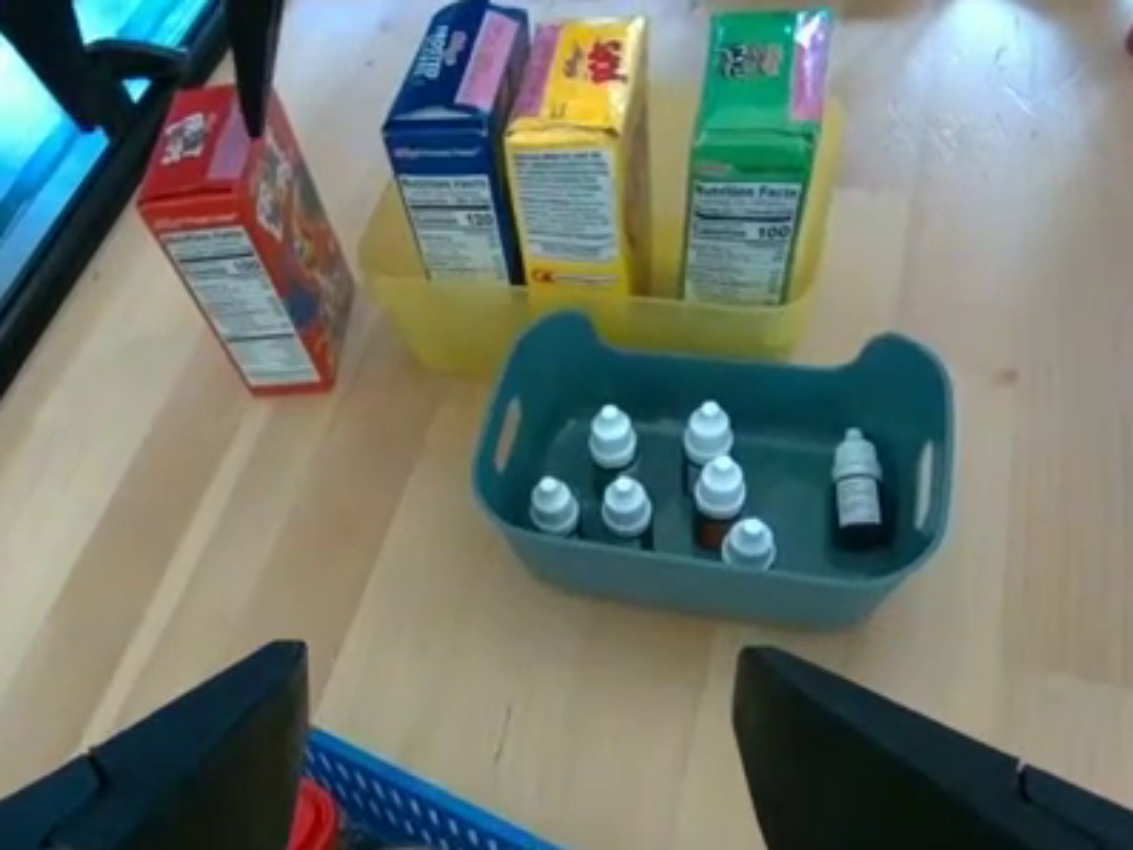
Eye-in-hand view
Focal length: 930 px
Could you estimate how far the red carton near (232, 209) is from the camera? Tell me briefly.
That's 0.351 m.
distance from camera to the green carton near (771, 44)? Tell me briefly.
About 0.313 m.
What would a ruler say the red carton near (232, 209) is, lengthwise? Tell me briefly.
0.136 m or so.
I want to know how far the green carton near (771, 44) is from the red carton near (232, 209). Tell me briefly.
I get 0.201 m.
